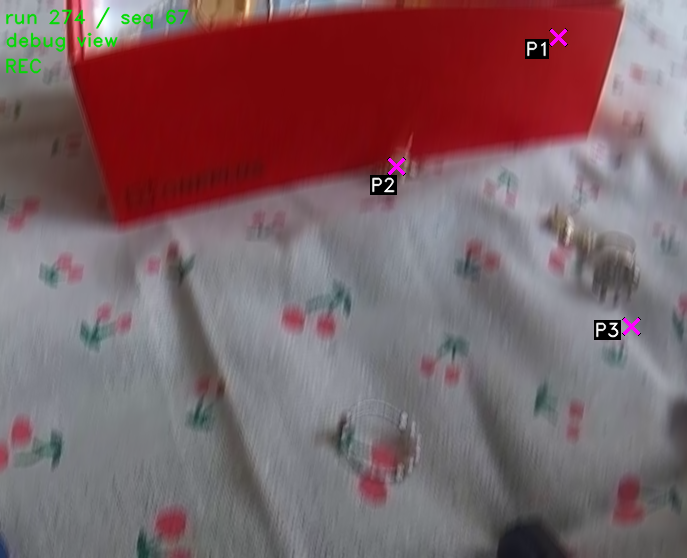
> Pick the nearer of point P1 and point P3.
When point P1 and point P3 are compared by distance to the camera, the closer is point P3.
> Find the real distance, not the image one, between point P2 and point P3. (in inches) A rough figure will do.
The actual distance between point P2 and point P3 is close to 3 inches.
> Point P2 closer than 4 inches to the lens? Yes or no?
no
